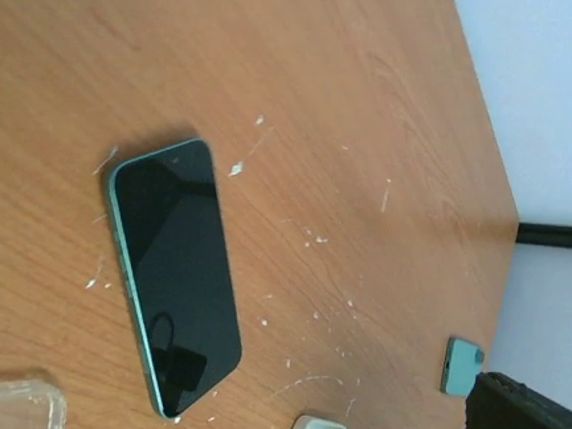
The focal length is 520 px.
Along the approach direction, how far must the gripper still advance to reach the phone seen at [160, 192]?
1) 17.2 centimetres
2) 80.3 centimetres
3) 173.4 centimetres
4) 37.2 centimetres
1) 17.2 centimetres
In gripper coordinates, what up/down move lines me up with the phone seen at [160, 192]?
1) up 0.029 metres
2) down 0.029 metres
2) down 0.029 metres
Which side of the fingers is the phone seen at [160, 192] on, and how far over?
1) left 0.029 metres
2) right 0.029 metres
1) left 0.029 metres
